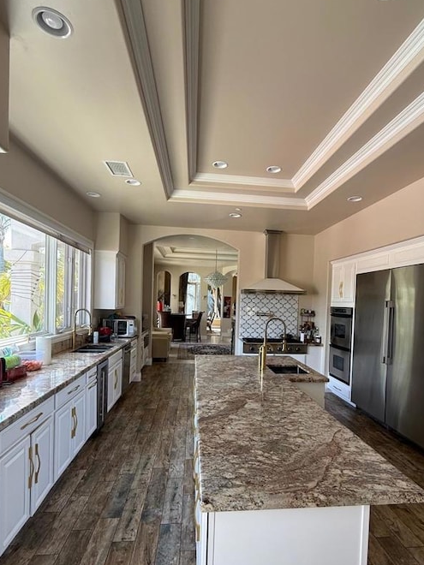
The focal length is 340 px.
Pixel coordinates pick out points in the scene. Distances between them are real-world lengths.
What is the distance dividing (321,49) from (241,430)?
2.18 metres

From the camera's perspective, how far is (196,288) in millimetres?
15333

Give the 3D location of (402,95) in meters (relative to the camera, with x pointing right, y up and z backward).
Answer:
(1.23, 1.19, -2.23)

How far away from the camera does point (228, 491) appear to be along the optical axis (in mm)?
1001

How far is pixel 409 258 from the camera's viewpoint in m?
3.59

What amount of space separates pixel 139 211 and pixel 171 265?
8.84 meters

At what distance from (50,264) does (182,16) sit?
3.06 meters

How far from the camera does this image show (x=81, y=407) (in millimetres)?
3097

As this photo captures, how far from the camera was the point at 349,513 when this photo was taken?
1058mm

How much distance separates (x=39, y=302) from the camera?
3.83m

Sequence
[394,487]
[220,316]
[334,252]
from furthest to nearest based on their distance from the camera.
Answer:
[220,316] > [334,252] > [394,487]

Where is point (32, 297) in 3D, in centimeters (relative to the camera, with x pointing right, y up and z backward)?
(-187, -18, -364)

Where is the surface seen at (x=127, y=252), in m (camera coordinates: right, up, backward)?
(-1.48, 0.50, -6.10)

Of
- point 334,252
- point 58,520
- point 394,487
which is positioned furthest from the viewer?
point 334,252

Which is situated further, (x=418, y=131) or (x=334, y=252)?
(x=334, y=252)

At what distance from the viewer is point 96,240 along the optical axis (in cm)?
535

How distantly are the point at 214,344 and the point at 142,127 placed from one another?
8.80 m

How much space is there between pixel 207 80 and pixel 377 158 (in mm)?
1539

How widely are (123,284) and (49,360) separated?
2624mm

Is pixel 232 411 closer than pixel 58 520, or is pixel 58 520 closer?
pixel 232 411

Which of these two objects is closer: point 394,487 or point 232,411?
point 394,487

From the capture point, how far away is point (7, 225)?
10.4ft

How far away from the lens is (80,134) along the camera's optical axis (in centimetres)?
287
